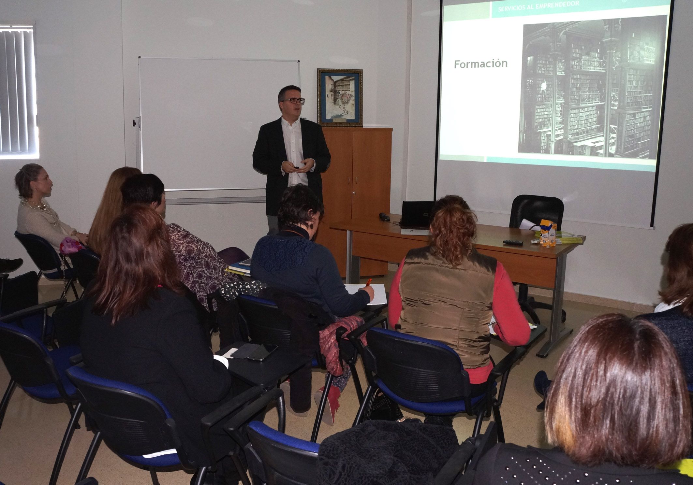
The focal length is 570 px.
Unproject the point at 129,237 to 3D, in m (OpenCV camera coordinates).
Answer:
(-0.71, -0.02, 1.86)

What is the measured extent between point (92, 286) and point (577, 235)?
11.9 feet

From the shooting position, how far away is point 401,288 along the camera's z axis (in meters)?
2.47

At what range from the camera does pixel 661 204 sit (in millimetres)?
4691

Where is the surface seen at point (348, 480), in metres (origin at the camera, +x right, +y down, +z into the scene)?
(0.00, 0.54, 1.28)

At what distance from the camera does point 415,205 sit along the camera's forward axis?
4430mm

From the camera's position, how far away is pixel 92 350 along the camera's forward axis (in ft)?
6.15

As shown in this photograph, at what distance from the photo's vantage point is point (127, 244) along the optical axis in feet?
6.11

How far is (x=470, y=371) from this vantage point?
236cm

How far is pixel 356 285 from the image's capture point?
3.14 meters

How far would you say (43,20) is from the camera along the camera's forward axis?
525 centimetres

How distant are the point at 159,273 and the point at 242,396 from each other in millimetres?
490

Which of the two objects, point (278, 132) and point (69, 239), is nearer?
point (69, 239)

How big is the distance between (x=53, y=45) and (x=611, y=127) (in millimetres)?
5084

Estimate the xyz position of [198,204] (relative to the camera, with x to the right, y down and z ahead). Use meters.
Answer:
(-1.51, -0.39, 5.80)

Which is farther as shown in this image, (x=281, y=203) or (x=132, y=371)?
(x=281, y=203)

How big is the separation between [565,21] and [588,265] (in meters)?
2.14

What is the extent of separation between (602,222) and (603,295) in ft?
2.17

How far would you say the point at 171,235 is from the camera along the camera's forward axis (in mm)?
2814

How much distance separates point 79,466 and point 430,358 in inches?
68.5

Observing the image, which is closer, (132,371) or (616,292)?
(132,371)

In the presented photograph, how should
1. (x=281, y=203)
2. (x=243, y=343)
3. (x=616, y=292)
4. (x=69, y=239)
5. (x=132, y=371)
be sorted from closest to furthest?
(x=132, y=371), (x=243, y=343), (x=281, y=203), (x=69, y=239), (x=616, y=292)

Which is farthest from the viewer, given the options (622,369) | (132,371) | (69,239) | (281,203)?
(69,239)
